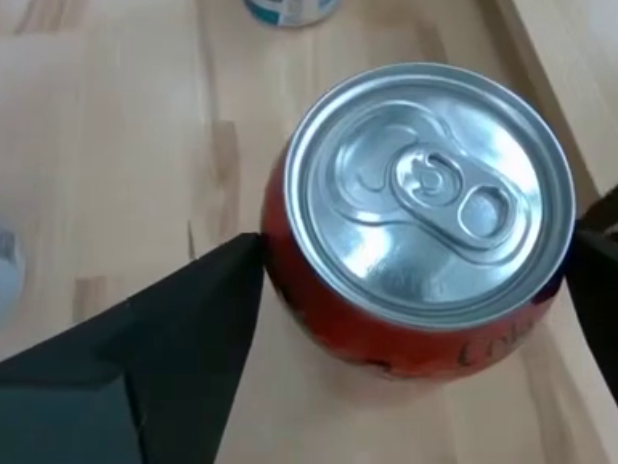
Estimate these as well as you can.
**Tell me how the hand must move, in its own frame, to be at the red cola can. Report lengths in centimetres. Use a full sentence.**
Seen from the gripper's frame, the fingertips reach the red cola can by moving 0.3 centimeters left, 1.5 centimeters up and 1.1 centimeters back.

